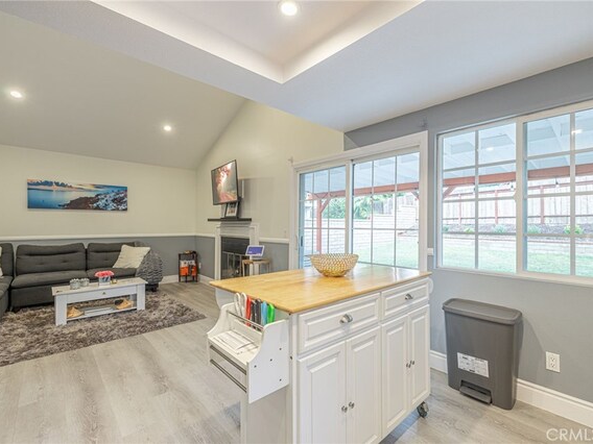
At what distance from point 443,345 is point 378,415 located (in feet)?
4.27

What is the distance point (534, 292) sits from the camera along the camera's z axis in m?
2.04

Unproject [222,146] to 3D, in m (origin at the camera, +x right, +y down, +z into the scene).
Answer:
(-1.44, -1.49, 5.85)

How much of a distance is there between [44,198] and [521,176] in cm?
684

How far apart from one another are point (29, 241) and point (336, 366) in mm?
6024

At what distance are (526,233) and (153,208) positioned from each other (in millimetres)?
6364

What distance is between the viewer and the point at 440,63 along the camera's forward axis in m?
1.92

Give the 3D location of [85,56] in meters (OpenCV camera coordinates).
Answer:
(-2.73, -2.15, 3.94)

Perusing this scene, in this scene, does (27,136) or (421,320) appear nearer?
(421,320)

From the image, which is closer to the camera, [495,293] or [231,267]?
[495,293]

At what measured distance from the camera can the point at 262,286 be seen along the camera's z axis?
1.62m

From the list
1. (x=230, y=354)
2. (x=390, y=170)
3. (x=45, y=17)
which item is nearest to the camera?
(x=230, y=354)

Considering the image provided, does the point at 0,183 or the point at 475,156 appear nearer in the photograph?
the point at 475,156

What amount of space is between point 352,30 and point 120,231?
19.1 ft

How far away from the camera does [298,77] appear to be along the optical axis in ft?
7.18

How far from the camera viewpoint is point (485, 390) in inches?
80.9

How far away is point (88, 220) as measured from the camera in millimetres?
5664

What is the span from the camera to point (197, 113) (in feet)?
17.2

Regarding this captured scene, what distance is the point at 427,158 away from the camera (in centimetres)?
263

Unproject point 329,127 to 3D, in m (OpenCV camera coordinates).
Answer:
(0.38, -1.06, 3.27)

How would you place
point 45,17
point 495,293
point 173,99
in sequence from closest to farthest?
point 45,17, point 495,293, point 173,99

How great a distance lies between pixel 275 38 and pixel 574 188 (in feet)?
7.60

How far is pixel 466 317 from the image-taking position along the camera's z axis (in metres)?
2.13
